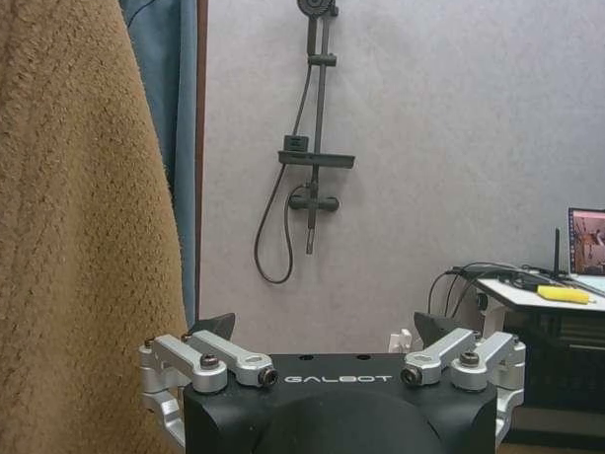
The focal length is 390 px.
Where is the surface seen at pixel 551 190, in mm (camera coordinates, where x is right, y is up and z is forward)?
(965, 140, 1490)

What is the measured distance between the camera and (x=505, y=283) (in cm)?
124.2

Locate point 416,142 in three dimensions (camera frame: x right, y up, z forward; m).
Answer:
(0.441, 0.324, 1.493)

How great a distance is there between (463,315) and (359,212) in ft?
1.899

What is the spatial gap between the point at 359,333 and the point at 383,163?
68.9cm

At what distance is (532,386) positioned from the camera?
1.346 meters

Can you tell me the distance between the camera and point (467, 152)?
4.885 feet

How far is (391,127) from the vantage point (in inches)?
58.73

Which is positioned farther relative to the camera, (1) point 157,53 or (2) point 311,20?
(2) point 311,20

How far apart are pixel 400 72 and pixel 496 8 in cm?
41.8

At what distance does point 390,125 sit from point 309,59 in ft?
1.277

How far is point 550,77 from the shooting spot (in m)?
1.446

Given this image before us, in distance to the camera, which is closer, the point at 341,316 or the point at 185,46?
the point at 185,46

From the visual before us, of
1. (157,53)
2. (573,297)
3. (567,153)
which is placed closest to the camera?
(157,53)

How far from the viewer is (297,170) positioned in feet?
4.963

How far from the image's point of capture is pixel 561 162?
58.15 inches

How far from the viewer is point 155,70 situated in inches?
11.83
